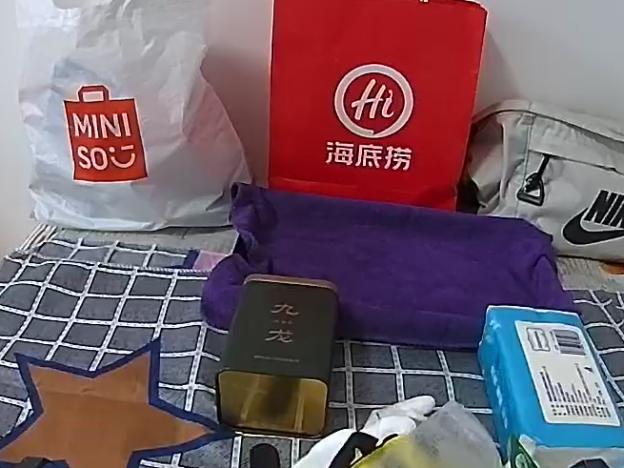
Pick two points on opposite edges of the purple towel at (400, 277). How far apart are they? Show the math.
Actual span ≈ 34.6 cm
Edges: (229, 255), (571, 299)
Span in the image = sqrt((571 - 229)^2 + (299 - 255)^2) = 345 px
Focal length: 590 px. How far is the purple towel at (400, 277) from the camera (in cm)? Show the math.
Distance = focal length * actual span / span in the image = 590 * 34.6 / 345 = 59.2 cm
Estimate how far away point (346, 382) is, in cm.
47.7
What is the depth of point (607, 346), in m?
0.539
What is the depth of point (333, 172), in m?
0.659
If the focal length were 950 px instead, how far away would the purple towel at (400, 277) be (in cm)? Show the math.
Distance = focal length * actual span / span in the image = 950 * 34.6 / 345 = 95.3 cm
